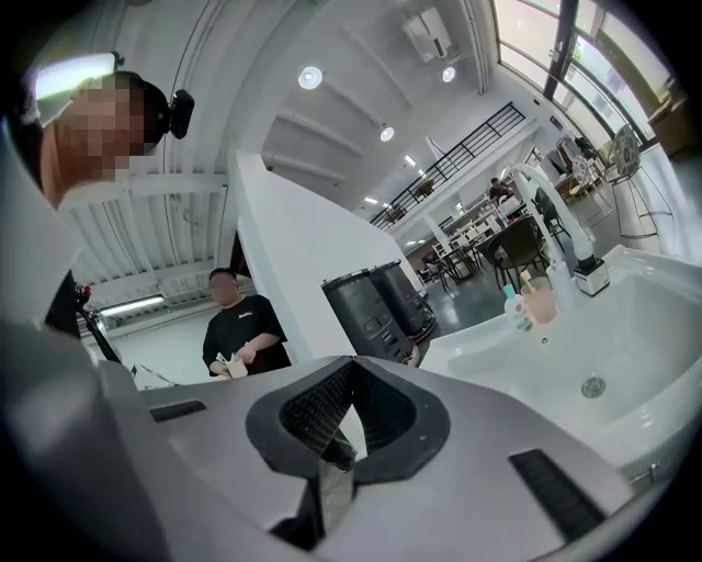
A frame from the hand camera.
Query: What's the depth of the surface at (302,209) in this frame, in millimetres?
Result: 2600 millimetres
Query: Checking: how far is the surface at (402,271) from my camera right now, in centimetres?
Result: 225.8 centimetres
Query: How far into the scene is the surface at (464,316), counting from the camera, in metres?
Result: 1.764 metres
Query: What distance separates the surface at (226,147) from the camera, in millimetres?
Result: 1149 millimetres
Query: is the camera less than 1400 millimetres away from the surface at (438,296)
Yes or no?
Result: no
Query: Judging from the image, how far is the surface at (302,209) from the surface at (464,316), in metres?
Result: 2.851 metres
